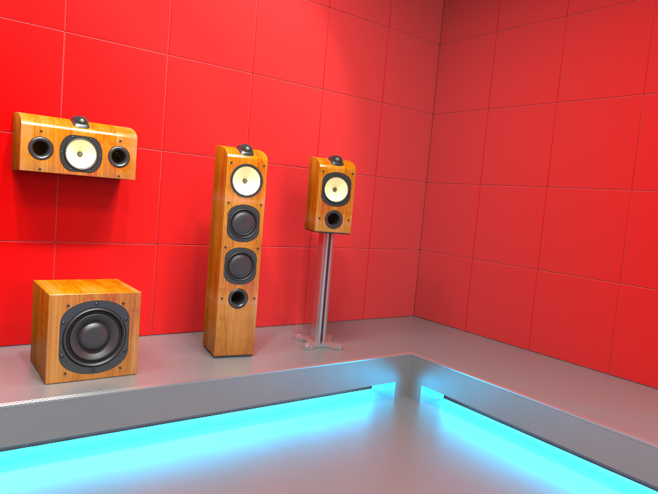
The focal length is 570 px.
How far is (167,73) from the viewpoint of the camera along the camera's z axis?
299 centimetres

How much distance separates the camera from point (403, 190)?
4.09 meters

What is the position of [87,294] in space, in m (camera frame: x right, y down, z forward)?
(-0.97, 0.19, 2.30)

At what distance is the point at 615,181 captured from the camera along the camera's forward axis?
3091 mm

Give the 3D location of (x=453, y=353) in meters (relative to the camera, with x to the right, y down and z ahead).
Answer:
(0.72, 0.61, 3.27)

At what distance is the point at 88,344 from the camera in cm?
232

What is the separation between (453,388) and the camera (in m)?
2.94

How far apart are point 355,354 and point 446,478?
0.93 meters

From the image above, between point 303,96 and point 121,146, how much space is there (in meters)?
1.25

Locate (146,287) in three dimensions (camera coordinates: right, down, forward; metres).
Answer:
(-0.98, 0.22, 3.06)

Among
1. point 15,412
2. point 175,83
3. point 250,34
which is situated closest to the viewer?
point 15,412

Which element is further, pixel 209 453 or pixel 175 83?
pixel 175 83

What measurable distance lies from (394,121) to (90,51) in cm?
201

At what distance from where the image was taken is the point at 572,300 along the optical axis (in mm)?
3277

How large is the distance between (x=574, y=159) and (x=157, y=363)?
252 cm

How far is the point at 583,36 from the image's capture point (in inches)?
128

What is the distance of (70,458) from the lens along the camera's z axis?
2.18 meters

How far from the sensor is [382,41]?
3818 mm

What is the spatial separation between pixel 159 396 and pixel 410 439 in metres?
1.15

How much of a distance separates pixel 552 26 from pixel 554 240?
1282 mm

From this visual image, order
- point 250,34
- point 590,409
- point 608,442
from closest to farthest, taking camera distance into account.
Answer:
1. point 608,442
2. point 590,409
3. point 250,34

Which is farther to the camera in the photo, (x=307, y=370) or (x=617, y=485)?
(x=307, y=370)

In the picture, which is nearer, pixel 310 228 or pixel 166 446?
pixel 166 446
